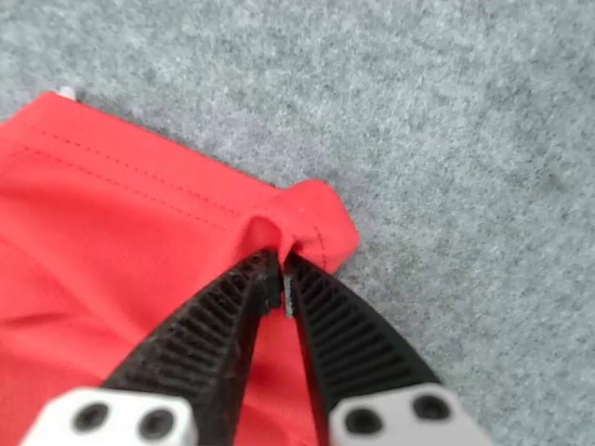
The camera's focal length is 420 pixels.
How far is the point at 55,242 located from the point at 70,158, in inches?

1.0 in

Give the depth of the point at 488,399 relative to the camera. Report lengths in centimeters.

15.5 cm

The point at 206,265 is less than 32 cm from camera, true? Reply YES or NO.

YES

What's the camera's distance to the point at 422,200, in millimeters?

135 mm

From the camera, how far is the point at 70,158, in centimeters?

12.2 cm

